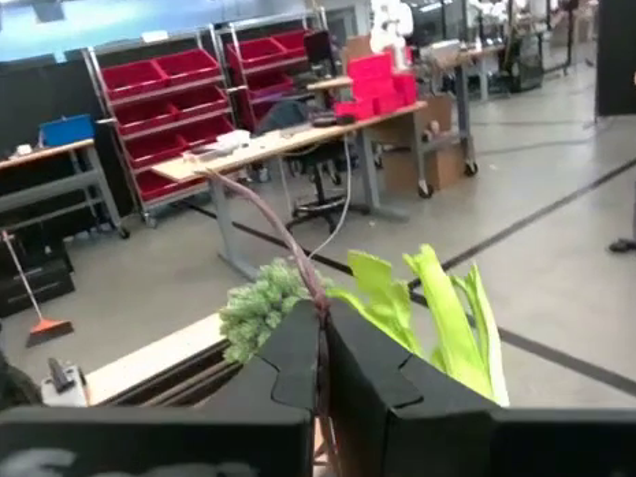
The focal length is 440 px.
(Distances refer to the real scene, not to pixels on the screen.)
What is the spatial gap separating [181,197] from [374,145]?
195.1 cm

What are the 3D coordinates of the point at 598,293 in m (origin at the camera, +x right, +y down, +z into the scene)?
(1.196, 0.236, 2.017)

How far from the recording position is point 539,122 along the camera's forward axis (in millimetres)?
4784

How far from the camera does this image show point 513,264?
7.731 ft

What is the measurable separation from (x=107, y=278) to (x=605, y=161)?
3.82 m

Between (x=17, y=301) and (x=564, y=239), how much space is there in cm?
350.5

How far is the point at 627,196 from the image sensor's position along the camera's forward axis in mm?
2851

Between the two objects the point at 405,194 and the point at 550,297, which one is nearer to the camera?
the point at 550,297

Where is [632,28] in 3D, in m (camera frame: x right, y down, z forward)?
(2.413, -1.629, 3.664)

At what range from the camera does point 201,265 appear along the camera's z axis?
307.6 centimetres

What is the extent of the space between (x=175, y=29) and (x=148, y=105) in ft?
3.28

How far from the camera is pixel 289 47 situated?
4734 millimetres

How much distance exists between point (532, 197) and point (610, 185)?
47.1 centimetres

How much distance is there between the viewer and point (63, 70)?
12.147ft

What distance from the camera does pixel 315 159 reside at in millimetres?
3146

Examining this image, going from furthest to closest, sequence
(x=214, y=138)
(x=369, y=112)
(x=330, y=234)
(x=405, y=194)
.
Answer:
(x=214, y=138) > (x=405, y=194) > (x=330, y=234) > (x=369, y=112)

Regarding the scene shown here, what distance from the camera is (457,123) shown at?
3.64 m

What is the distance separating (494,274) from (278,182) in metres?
2.55

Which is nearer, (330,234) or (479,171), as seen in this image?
(330,234)

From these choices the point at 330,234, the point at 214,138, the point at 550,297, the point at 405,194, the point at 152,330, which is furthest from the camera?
the point at 214,138

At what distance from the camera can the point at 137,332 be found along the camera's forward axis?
2.40m

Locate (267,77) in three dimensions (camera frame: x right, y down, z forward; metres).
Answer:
(-0.544, -1.699, 4.621)
